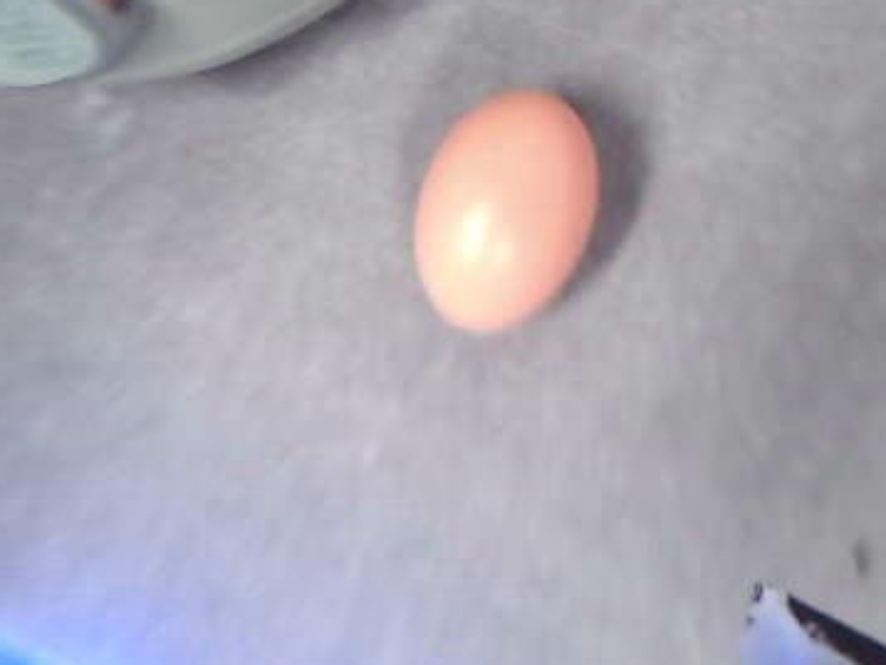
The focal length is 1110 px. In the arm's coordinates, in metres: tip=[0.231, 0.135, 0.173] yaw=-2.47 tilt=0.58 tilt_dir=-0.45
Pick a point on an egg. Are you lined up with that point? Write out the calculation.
Egg: at (506, 208)
Where the gripper would land: (530, 586)
Error right in the picture ≈ 0.001 m
Error up in the picture ≈ 0.089 m
Picture right, in the arm's axes = (cos(yaw), sin(yaw)) = (cos(-2.47), sin(-2.47)) = (-0.783, -0.622)
Picture up, in the arm's axes = (-sin(yaw), cos(yaw)) = (0.622, -0.783)
Move = error right × picture right + error up × picture up = 0.001 × (-0.783, -0.622) + 0.089 × (0.622, -0.783) = (0.055, -0.070) m
Goal = tip + move = (0.231, 0.135) + (0.055, -0.070) = (0.286, 0.065) m
Distance to move = √(0.055² + (-0.070)²) = 0.089 m
Lined up (within 0.02 m)? 0.089 ≥ 0.02, so no
